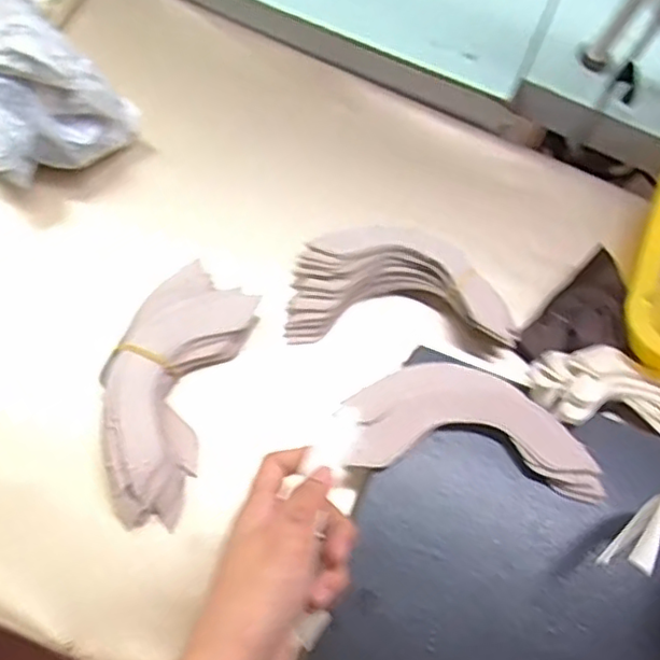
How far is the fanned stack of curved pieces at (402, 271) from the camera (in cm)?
52.0
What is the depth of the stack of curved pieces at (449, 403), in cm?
46.4
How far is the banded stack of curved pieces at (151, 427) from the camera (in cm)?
46.5
